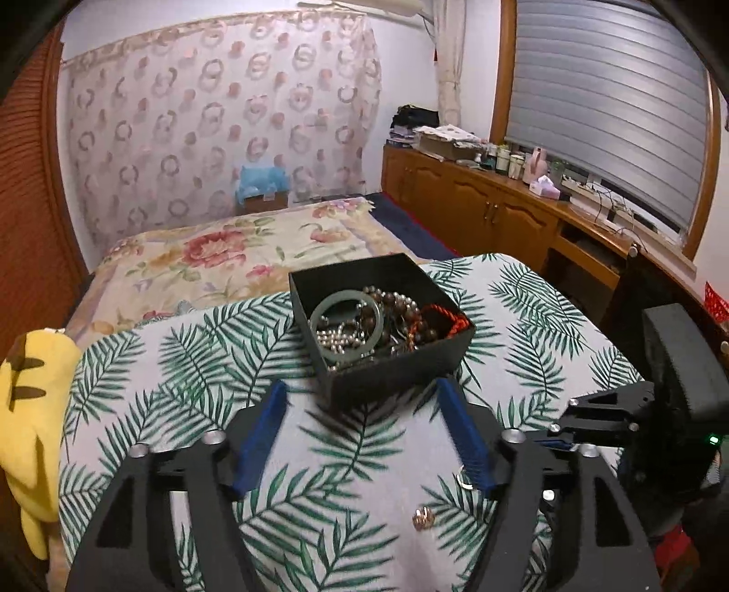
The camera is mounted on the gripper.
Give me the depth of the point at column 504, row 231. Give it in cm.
130.0 centimetres
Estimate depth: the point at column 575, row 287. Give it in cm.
126.2 centimetres
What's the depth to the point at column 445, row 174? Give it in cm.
156.3 centimetres
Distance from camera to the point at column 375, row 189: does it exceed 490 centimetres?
no
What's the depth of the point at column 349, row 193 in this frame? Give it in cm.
208.9 centimetres
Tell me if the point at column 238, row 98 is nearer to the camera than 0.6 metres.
no
